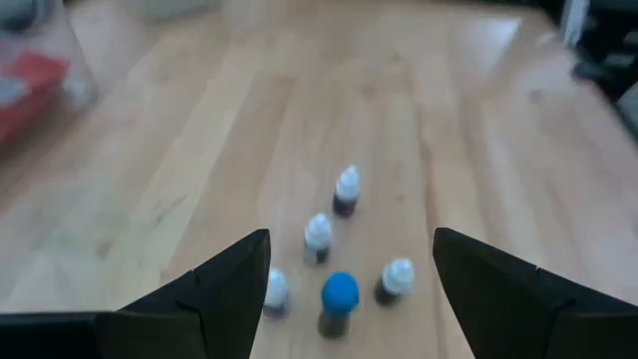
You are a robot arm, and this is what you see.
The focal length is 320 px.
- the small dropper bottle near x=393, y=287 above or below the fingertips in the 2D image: below
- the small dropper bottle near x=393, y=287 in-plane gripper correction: right by 3.4 cm, down by 7.3 cm
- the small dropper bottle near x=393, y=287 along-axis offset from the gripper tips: 6.9 cm
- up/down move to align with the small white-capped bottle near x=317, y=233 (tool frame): down by 4.8 cm
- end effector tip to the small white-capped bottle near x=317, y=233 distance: 10.4 cm
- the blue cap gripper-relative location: left by 0.1 cm, down by 5.3 cm, forward by 3.8 cm
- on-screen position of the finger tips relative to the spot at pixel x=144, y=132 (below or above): below
